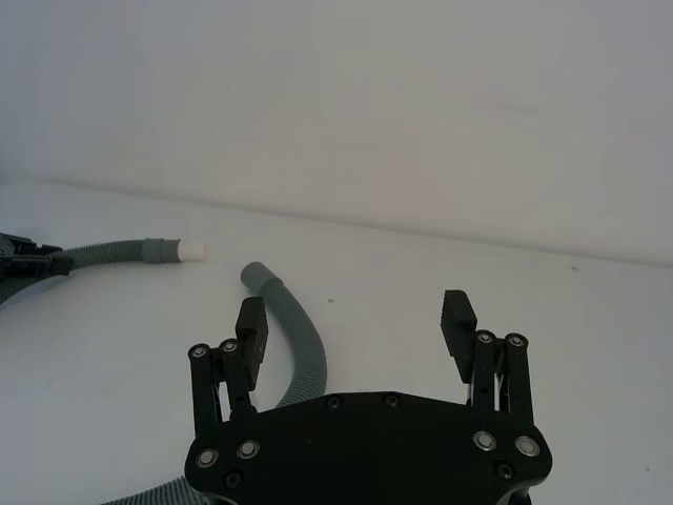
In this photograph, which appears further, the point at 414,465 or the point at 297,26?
the point at 297,26

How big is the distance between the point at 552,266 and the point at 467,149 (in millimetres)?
148

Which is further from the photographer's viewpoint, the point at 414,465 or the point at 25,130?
the point at 25,130

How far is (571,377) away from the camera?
0.307m

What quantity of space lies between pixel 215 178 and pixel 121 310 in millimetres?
235

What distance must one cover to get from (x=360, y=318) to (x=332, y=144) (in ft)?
0.686

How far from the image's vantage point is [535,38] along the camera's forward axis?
1.171 feet

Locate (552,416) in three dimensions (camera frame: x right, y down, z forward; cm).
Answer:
(14.7, 11.2, 28.0)

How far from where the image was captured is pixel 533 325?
35.3 cm

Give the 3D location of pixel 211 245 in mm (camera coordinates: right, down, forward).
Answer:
(-146, -7, 476)

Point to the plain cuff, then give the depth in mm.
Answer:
[258,276], 374 mm

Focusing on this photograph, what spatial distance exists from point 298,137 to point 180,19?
18.1cm

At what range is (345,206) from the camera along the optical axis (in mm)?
507

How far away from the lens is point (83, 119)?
56.7 centimetres

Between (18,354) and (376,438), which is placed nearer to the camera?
(376,438)

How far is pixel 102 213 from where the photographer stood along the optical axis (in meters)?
0.552

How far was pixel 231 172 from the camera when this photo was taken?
1.769 ft

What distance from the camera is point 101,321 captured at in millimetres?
367
